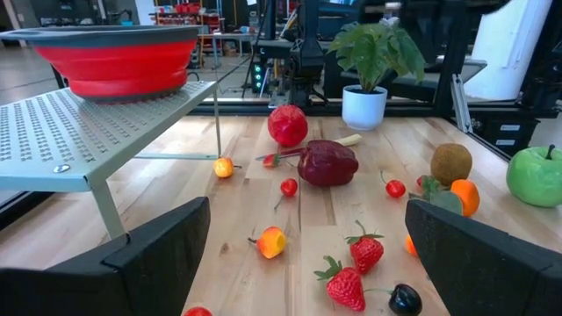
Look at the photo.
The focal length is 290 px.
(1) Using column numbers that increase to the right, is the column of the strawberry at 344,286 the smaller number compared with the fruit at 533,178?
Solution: Yes
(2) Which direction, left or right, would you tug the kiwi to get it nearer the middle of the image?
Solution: Left
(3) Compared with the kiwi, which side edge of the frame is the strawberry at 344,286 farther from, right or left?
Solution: Right
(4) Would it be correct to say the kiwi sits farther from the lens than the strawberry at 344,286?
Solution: Yes
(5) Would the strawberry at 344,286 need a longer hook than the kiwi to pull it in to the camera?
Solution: No
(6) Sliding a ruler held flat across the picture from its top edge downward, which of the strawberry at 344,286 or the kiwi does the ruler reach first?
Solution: The kiwi
